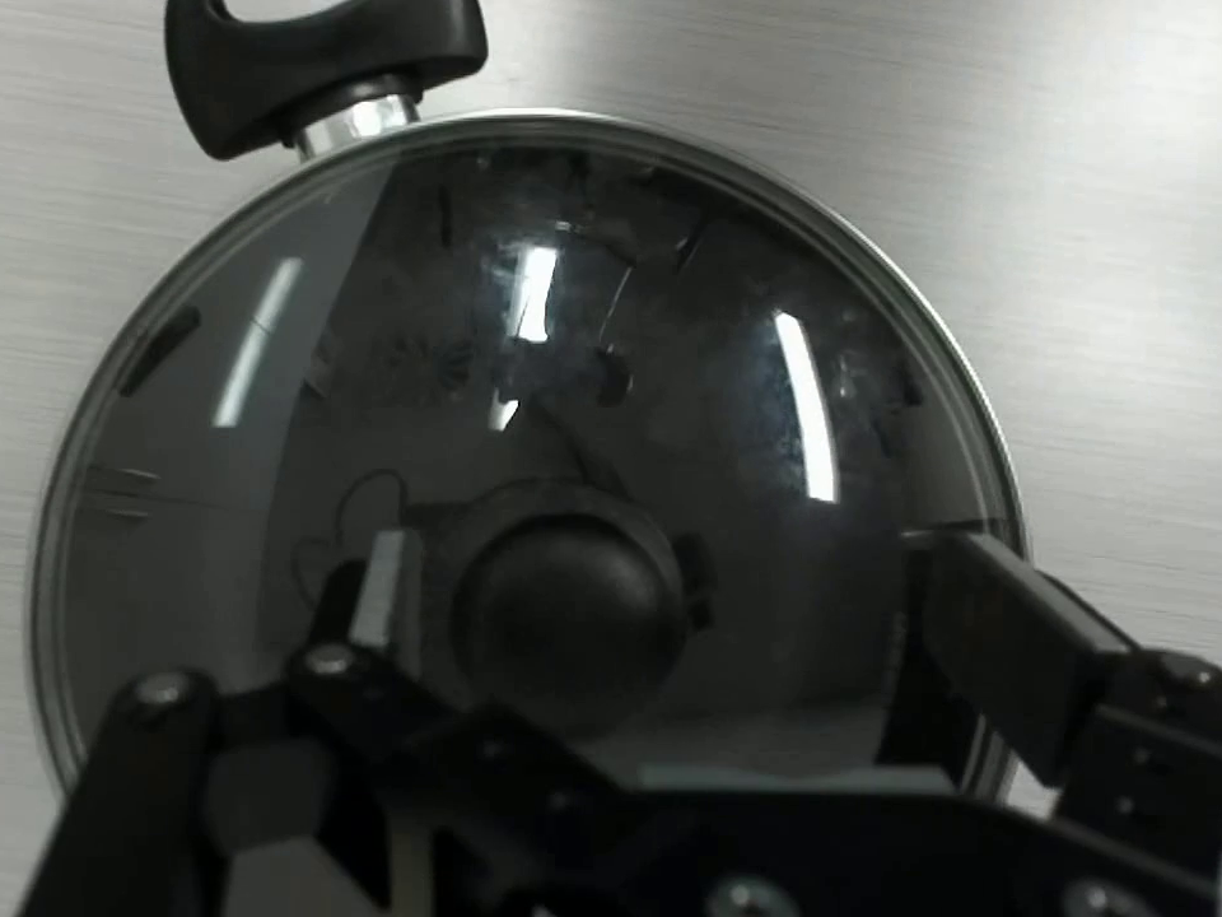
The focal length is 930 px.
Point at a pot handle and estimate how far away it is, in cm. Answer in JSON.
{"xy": [315, 70], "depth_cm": 24.2}
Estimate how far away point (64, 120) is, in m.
0.348
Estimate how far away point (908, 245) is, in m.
0.357
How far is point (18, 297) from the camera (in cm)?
34.5
